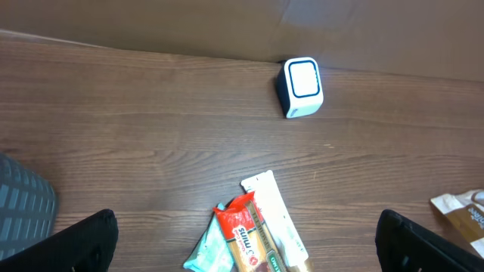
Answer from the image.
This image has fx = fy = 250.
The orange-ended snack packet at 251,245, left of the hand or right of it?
right

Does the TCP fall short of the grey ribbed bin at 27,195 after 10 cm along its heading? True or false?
true

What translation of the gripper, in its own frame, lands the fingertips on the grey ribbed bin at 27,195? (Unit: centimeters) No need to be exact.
left: 31 cm, down: 16 cm, forward: 21 cm

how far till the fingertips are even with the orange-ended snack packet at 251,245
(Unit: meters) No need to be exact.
about 0.25 m

